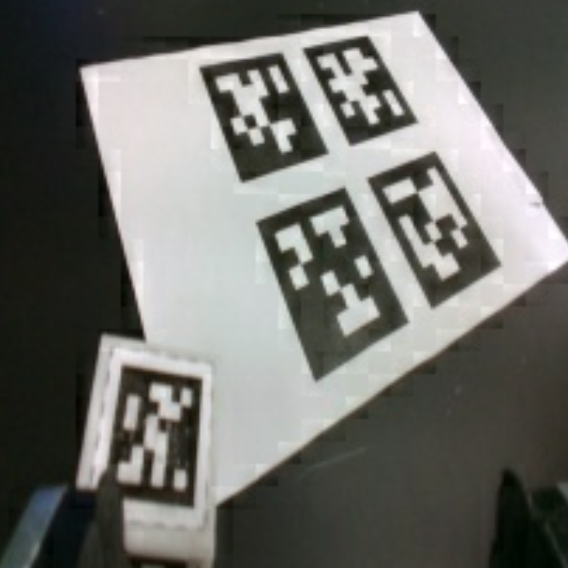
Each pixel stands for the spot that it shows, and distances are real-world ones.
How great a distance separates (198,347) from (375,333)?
70 mm

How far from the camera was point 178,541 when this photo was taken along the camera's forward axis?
9.7cm

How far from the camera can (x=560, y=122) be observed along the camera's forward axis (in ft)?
0.925

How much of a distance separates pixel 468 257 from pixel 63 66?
7.42 inches

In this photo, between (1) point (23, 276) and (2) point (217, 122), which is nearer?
(1) point (23, 276)

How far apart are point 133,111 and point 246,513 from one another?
0.114 metres

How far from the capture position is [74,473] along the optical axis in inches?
5.04

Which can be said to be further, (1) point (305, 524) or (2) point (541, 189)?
(2) point (541, 189)

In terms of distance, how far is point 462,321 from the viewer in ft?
0.623

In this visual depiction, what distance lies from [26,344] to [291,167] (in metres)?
0.113

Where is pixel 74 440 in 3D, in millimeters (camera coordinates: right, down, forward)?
(-62, 26, 132)

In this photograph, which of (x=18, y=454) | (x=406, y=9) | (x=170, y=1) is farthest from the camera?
(x=406, y=9)

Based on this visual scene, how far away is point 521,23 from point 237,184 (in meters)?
0.251

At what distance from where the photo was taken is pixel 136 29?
0.710 ft

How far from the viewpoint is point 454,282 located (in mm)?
199

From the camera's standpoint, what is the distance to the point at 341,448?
15.2 centimetres

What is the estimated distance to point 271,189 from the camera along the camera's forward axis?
0.194 metres

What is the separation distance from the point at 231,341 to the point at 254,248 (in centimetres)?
2.9

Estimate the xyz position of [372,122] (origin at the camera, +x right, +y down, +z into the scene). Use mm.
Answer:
(47, -48, 233)

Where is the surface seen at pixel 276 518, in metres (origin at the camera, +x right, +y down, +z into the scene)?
(-0.002, 0.041, 0.137)

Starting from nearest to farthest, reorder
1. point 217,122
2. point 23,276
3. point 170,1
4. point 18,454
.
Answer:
point 18,454, point 23,276, point 217,122, point 170,1

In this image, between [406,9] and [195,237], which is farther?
[406,9]

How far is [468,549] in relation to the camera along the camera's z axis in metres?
0.148
